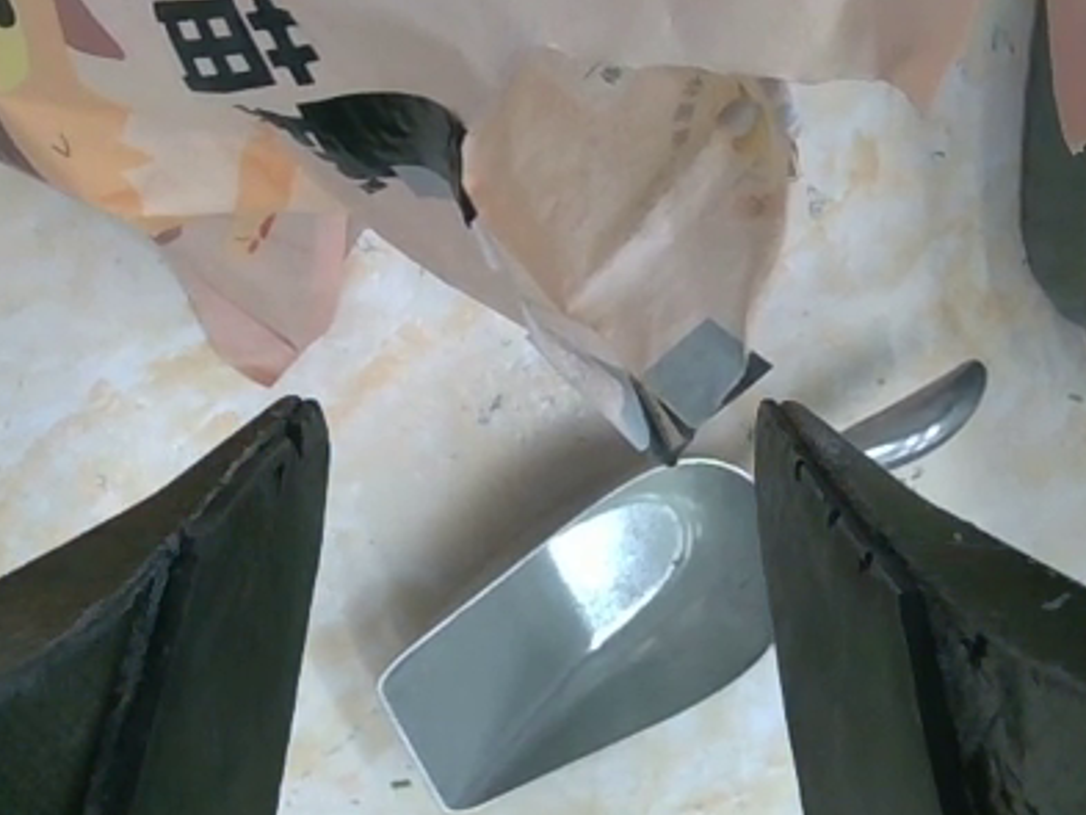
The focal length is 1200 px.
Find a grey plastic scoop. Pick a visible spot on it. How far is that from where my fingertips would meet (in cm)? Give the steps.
Where the fingertips would meet: at (539, 435), depth: about 14.9 cm
Grey plastic scoop: at (620, 622), depth: about 41.3 cm
Forward = object depth - fingertip depth = 41.3 - 14.9 = 26.4 cm
Right of the fingertips: about 2.8 cm
Down from the fingertips: about 9.9 cm
Distance = sqrt(forward^2 + right^2 + down^2) = sqrt(26.4^2 + 2.8^2 + 9.9^2) = 28.3 cm
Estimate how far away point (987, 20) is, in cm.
45.6
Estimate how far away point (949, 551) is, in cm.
9.7
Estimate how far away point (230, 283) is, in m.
0.341
